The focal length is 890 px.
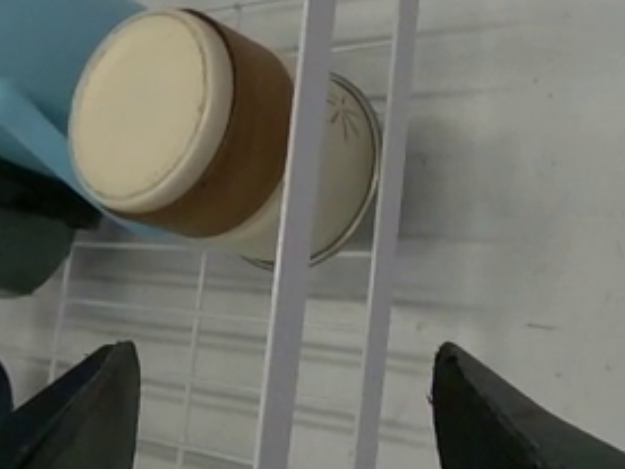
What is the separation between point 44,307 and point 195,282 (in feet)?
0.36

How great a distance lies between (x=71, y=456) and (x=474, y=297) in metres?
0.25

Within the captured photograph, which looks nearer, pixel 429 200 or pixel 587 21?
pixel 587 21

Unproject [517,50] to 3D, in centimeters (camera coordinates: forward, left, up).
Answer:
(34.5, -7.9, 7.1)

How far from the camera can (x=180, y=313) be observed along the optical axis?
0.42 metres

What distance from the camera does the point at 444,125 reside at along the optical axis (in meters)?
0.36

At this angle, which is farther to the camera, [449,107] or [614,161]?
[449,107]

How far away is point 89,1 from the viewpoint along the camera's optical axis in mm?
326

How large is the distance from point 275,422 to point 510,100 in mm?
162

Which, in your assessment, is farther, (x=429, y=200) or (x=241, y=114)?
(x=429, y=200)

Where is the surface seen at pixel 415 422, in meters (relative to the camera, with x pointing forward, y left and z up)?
(0.342, -0.039, -0.072)

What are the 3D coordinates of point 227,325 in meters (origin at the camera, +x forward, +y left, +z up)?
(0.403, 0.039, -0.041)

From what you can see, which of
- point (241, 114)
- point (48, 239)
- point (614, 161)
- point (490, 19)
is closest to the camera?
point (241, 114)

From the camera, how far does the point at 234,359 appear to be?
397mm

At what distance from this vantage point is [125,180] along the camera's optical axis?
26.5 cm

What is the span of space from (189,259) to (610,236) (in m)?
0.20

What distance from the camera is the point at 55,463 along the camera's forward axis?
9.2 cm

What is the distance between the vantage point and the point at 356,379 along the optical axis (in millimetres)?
360

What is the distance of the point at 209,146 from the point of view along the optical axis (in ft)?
0.83

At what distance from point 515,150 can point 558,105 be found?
0.02 meters

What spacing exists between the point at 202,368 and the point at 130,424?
27.6cm

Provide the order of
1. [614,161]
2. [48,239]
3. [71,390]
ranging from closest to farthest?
1. [71,390]
2. [614,161]
3. [48,239]

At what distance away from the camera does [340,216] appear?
1.003 ft
